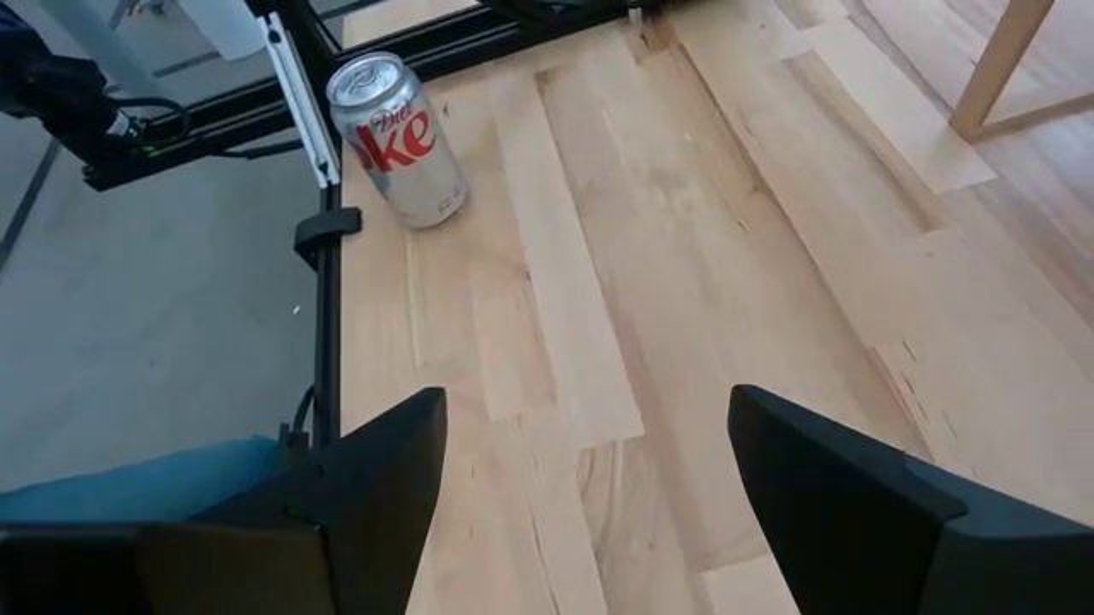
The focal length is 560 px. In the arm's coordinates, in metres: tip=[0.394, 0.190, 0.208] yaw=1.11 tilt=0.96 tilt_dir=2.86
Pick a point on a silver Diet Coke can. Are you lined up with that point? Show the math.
Silver Diet Coke can: at (382, 111)
Going straight down, the gripper lands at: (663, 570)
Offset right in the picture ≈ -0.144 m
Offset up in the picture ≈ 0.261 m
Picture right, in the arm's axes = (cos(yaw), sin(yaw)) = (cos(1.11), sin(1.11)) = (0.445, 0.896)
Picture up, in the arm's axes = (-sin(yaw), cos(yaw)) = (-0.896, 0.445)
Move = offset right * picture right + offset up * picture up = -0.144 * (0.445, 0.896) + 0.261 * (-0.896, 0.445) = (-0.298, -0.013) m
Target = tip + move = (0.394, 0.190) + (-0.298, -0.013) = (0.096, 0.177) m
Length of the move = sqrt((-0.298)^2 + (-0.013)^2) = 0.298 m
Lined up (within 0.02 m)? 0.298 >= 0.02, so no
